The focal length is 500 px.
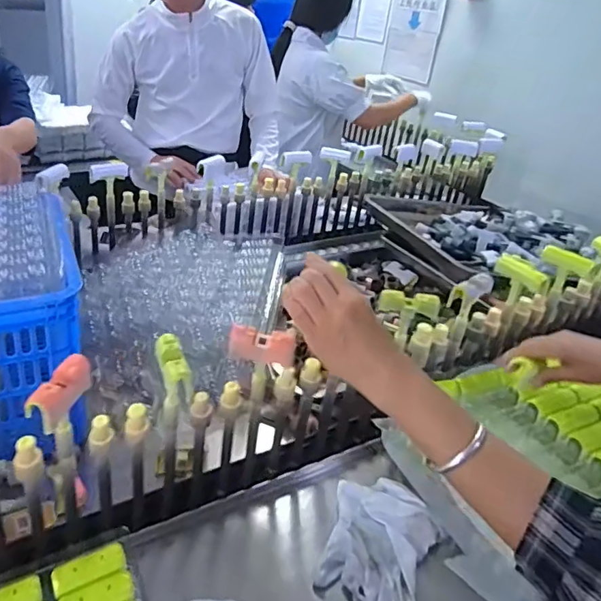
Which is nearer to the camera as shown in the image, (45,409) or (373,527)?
(45,409)

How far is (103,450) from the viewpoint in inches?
22.28

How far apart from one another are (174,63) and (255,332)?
1.06 m

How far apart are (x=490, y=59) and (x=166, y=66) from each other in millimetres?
1567

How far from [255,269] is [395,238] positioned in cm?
44.7

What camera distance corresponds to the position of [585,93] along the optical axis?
1.99 metres

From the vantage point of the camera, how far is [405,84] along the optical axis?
1.99 meters

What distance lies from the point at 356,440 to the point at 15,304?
0.54 meters

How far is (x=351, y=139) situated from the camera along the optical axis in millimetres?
2005

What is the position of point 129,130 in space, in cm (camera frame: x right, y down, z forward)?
(-53.2, -53.0, 145.1)

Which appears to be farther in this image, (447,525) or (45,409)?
(447,525)

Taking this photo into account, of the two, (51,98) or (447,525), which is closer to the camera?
(447,525)

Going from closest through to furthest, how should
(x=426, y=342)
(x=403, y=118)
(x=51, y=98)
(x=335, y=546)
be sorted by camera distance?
1. (x=335, y=546)
2. (x=426, y=342)
3. (x=51, y=98)
4. (x=403, y=118)

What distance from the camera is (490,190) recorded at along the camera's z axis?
2299mm

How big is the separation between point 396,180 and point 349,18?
1587 millimetres

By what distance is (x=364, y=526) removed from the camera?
2.343 ft

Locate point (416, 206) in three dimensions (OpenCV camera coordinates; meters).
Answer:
(0.322, -0.276, 1.459)

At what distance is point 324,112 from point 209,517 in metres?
1.47

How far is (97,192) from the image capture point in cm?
102.1

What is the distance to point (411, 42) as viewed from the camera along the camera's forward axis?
2.32 m

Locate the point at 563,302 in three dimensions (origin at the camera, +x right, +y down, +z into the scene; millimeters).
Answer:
(452, -7, 967)

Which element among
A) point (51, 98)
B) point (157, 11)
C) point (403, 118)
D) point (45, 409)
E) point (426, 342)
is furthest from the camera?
point (403, 118)

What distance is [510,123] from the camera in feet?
7.32
